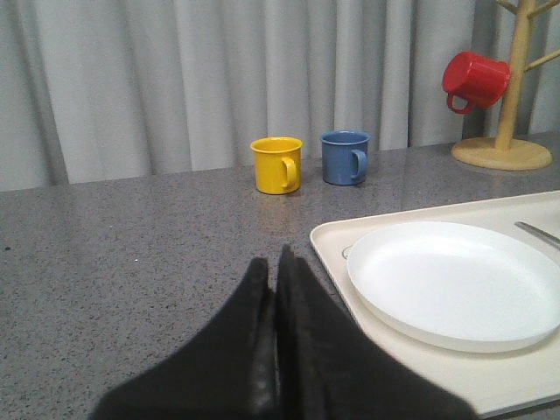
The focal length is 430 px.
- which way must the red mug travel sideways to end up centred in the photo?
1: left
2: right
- 1
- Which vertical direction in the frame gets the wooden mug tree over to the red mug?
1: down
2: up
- 2
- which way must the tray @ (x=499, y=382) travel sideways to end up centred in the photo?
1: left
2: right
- 1
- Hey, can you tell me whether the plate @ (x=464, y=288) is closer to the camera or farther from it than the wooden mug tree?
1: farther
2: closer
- 2
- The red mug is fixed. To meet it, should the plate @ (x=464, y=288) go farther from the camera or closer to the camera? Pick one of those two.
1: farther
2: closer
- 1
